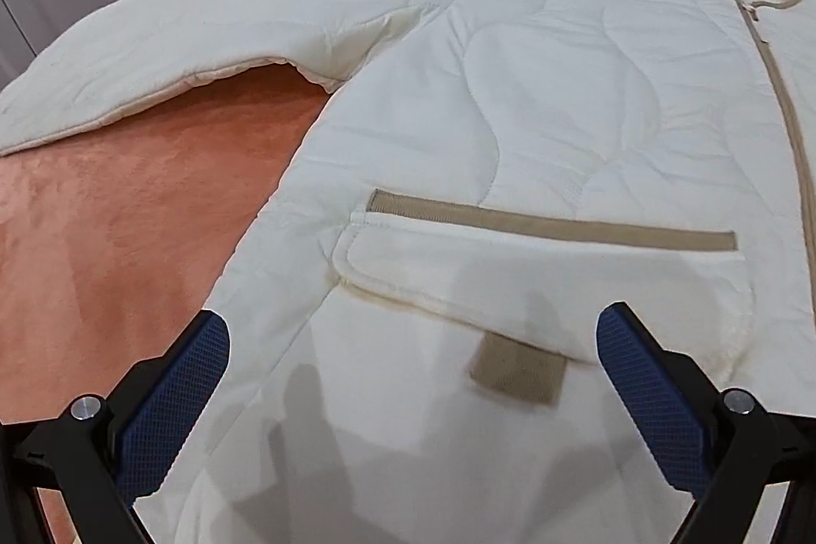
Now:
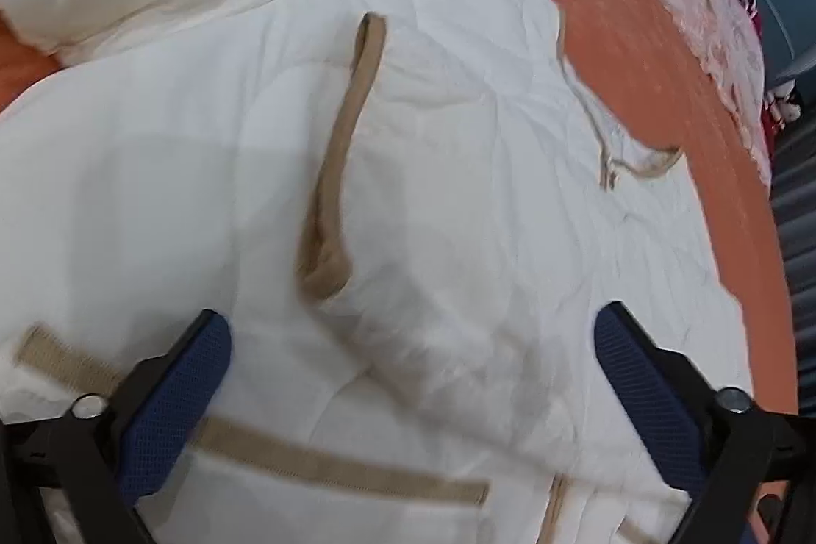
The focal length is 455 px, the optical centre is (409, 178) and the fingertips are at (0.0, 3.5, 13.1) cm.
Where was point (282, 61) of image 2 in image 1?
[469, 31]
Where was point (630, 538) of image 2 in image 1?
out of view
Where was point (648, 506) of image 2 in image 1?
out of view
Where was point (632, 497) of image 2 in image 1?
out of view
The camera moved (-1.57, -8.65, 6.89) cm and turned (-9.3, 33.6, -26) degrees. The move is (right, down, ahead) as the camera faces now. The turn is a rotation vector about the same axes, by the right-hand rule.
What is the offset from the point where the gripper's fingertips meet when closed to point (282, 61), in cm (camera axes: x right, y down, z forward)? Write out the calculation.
In image 1: (469, 31)
Lens distortion: small
Corrected for the turn = (469, 31) rotated by (9.3, -33.6, 26) degrees = (281, -84)
Shift in y = -84 - 61 = -145 px
Pixels from centre = -84 - 178 = -262 px
Depth = (focal length · move down - pixels from centre · move ahead) / shift = (455 · (-8.65) - (-262) · 6.89) / (-145) = (-3935.75 - (-1805.18)) / (-145) = -2130.57 / (-145) = 14.7 cm
Right of the camera ≈ -4.3 cm
Down from the camera ≈ -4.0 cm
Offset = (right, down, depth) - fingertips = (-4.3, -4.0, 14.7) - (0.0, 3.5, 13.1) = (-4.3, -7.5, 1.6) cm
Is that point where the fingertips would close? no
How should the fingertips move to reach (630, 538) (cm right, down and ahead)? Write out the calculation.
In image 1: out of view, so can't triangulate
Depth by eye ≈ 16.9 cm
Right of the camera ≈ 12.2 cm
Down from the camera ≈ 20.0 cm
Offset = (right, down, depth) - fingertips = (12.2, 20.0, 16.9) - (0.0, 3.5, 13.1) = (12.2, 16.5, 3.8) cm
Is that point where the fingertips would close? no
